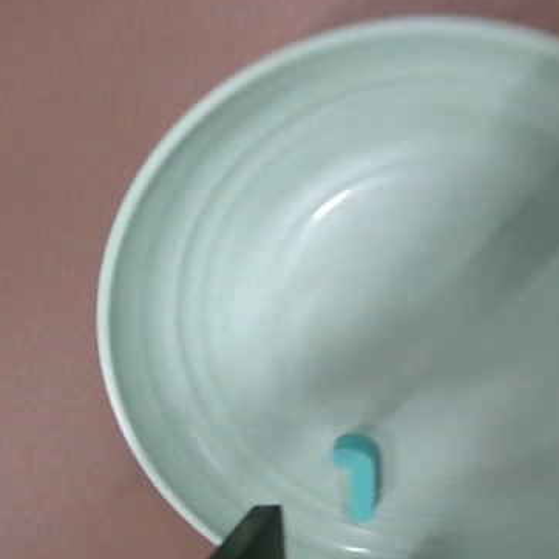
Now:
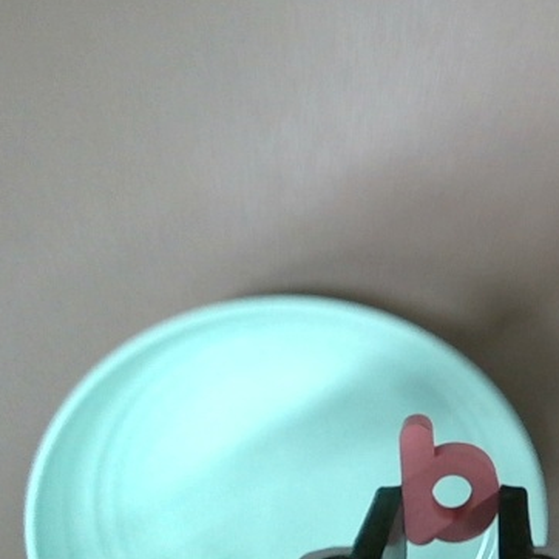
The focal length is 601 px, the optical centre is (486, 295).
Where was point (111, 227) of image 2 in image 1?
[81, 12]
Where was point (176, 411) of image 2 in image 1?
[245, 248]
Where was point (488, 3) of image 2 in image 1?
out of view
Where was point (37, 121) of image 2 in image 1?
out of view
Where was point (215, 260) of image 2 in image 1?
[231, 26]
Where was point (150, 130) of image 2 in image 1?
out of view
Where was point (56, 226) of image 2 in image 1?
[8, 27]
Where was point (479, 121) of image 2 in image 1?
out of view
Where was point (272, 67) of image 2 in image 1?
out of view
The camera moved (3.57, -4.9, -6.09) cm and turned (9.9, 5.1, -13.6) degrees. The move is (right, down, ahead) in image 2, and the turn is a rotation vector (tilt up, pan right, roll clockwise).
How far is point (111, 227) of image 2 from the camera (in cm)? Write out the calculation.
Same point in image 1: (81, 12)
Lens distortion: small
Without the rotation = (81, 12) rotated by (-9.9, -5.1, 13.6) degrees = (101, 28)
Parallax in y = 28 − 227 = -199 px
Pixels from centre = 28 − 295 = -267 px
Depth = (focal length × move down − pixels from centre × move ahead) / parallax = (601 × (-4.9) − (-267) × (-6.09)) / (-199) = (-2944.9 − 1626.03) / (-199) = -4570.93 / (-199) = 23.0 cm
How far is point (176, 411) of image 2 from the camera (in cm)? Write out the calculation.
Same point in image 1: (245, 248)
Lens distortion: small
Without the rotation = (245, 248) rotated by (-9.9, -5.1, 13.6) degrees = (189, 288)
Parallax in y = 288 − 411 = -123 px
Pixels from centre = 288 − 295 = -7 px
Depth = (focal length × move down − pixels from centre × move ahead) / parallax = (601 × (-4.9) − (-7) × (-6.09)) / (-123) = (-2944.9 − 42.63) / (-123) = -2987.53 / (-123) = 24.3 cm
